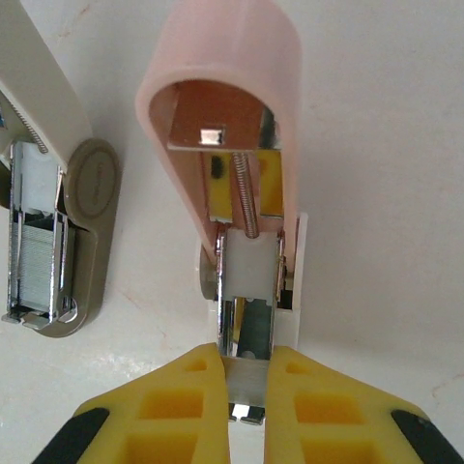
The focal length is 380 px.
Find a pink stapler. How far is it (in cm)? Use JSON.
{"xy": [226, 126], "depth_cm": 5.7}
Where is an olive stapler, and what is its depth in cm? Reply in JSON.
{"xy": [43, 242], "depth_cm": 10.8}
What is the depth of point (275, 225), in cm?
8.9
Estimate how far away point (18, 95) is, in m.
0.076
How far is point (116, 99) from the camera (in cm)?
11.9
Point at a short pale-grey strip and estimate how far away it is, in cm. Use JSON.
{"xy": [247, 379], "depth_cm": 9.2}
